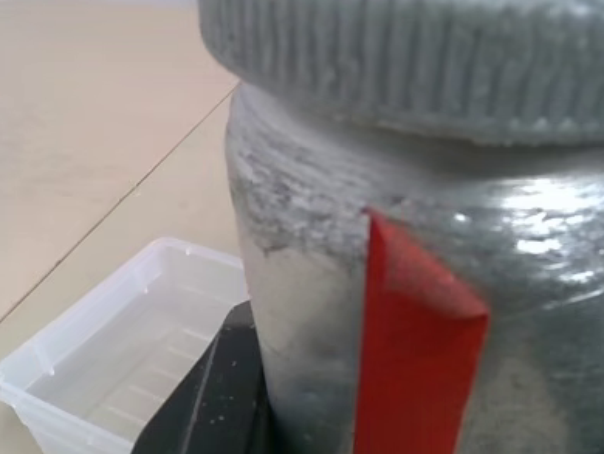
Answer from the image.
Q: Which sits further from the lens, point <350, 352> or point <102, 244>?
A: point <102, 244>
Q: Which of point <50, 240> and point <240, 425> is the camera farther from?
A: point <50, 240>
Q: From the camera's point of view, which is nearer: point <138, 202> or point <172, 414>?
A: point <172, 414>
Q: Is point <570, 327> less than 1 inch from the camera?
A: nope
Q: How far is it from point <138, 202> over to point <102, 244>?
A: 2 inches
